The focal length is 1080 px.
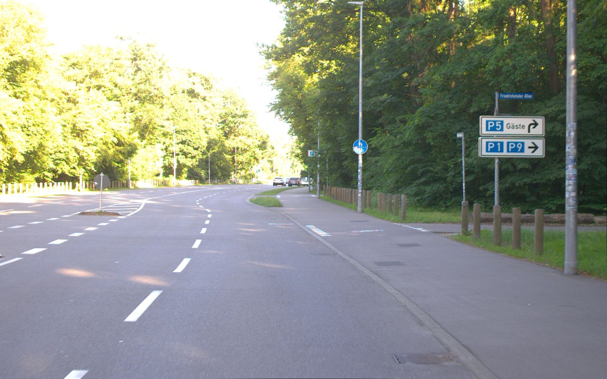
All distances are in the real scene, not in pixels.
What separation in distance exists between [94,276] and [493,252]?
8.84 meters

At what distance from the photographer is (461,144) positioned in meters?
42.1

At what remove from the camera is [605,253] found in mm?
18847

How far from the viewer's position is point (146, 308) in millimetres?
12843

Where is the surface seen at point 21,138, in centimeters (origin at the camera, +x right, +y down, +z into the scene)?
(-1769, -296, 6847)

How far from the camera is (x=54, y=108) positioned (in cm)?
7648

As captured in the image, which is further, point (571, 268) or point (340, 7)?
point (340, 7)

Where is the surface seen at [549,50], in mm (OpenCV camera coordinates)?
(9212, -4992, 40271)

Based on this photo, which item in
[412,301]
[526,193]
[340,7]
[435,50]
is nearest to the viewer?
[412,301]

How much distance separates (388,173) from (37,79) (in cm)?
3108

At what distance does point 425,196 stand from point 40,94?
39.7m

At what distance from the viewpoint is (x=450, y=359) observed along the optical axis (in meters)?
9.42

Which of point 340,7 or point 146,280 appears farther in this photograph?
point 340,7

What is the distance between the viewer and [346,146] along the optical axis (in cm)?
6960

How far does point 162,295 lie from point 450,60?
3407 centimetres

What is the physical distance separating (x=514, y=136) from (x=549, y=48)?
784 inches

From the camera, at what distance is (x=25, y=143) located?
71721 mm

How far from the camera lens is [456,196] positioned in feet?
143

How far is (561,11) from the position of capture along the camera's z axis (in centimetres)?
4215

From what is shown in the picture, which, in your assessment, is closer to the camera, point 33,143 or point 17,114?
point 17,114

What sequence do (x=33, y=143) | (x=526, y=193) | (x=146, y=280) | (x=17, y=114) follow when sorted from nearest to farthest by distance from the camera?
(x=146, y=280)
(x=526, y=193)
(x=17, y=114)
(x=33, y=143)

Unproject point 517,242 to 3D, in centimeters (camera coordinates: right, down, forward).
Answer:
(460, 121, 2314)

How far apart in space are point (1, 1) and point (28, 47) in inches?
152
